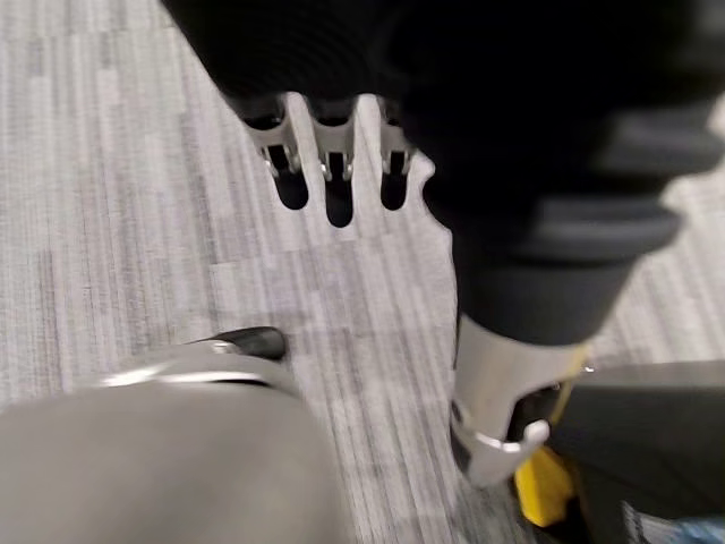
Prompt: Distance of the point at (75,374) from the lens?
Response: 495 mm

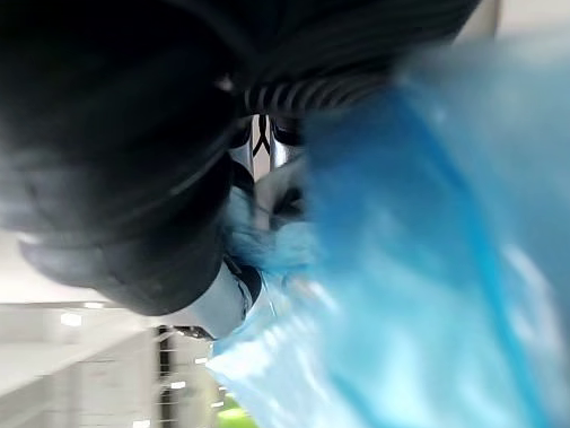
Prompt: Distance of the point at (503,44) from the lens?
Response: 128 mm

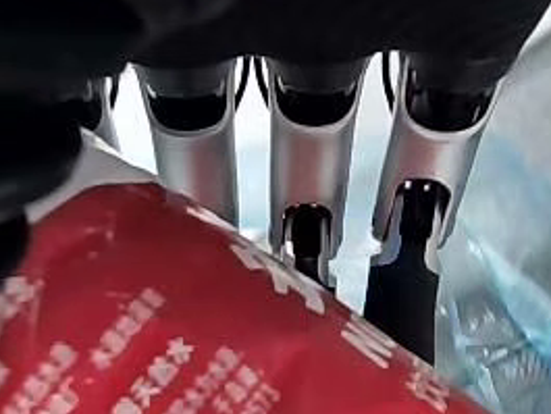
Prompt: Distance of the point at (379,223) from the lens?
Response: 143 mm

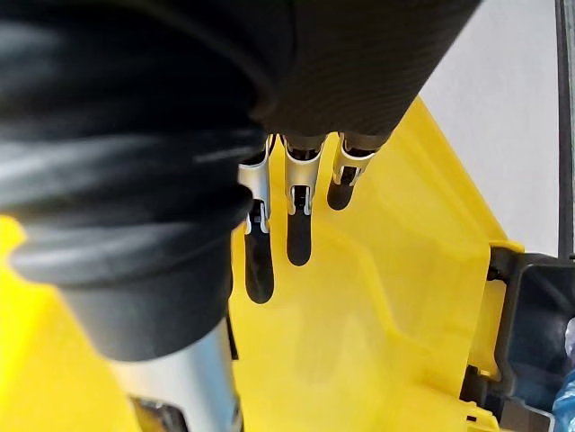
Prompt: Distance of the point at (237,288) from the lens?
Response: 161 mm

